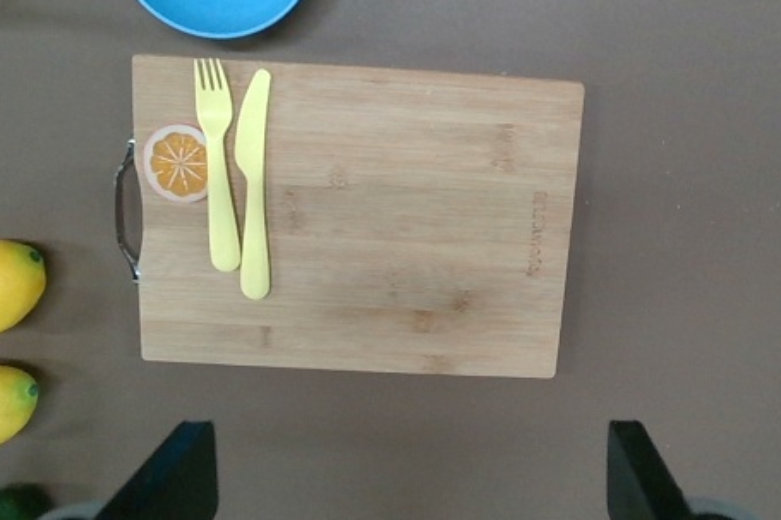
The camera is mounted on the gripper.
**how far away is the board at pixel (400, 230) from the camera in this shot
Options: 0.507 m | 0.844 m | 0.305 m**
0.507 m

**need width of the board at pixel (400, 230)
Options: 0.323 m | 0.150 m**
0.323 m

